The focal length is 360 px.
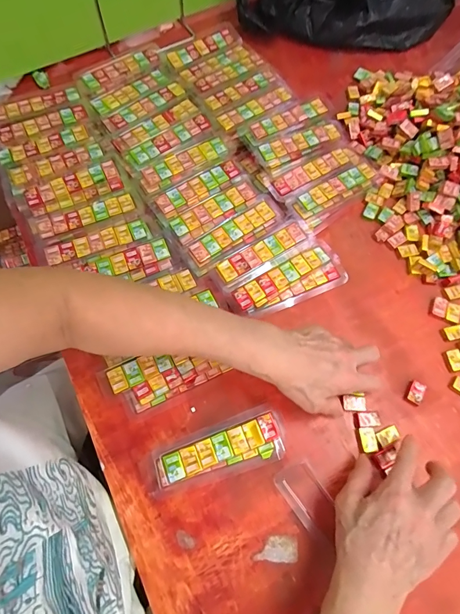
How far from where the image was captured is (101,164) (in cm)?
48.5

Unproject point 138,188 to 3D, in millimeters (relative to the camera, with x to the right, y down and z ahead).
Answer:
(-122, -158, 483)

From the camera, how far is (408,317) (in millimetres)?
464

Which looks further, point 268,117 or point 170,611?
point 268,117

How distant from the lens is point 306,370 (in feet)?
1.13

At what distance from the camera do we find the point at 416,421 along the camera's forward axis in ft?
1.36

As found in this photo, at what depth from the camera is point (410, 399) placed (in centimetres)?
41.8

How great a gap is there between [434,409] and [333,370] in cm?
16.2

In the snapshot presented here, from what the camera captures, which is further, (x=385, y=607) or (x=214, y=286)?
(x=214, y=286)

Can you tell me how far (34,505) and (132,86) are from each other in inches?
21.74

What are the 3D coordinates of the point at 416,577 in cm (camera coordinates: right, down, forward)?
(15.8, 22.8, 30.7)

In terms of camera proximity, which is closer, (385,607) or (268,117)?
(385,607)

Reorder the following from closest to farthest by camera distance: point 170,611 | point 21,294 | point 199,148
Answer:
point 21,294, point 170,611, point 199,148

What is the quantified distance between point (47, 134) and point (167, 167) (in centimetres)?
18.3

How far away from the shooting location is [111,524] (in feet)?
1.25

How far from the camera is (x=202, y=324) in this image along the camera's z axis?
12.64 inches

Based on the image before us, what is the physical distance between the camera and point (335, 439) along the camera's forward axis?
0.40 meters

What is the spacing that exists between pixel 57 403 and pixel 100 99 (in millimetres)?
450

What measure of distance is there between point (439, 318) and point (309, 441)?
229mm

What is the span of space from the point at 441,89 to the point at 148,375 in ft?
1.96

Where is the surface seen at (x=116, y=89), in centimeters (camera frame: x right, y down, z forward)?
(-17.1, -32.6, 54.6)

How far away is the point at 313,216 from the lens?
49.8 cm

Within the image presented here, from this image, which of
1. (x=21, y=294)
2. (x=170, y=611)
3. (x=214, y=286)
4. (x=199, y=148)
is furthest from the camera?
(x=199, y=148)
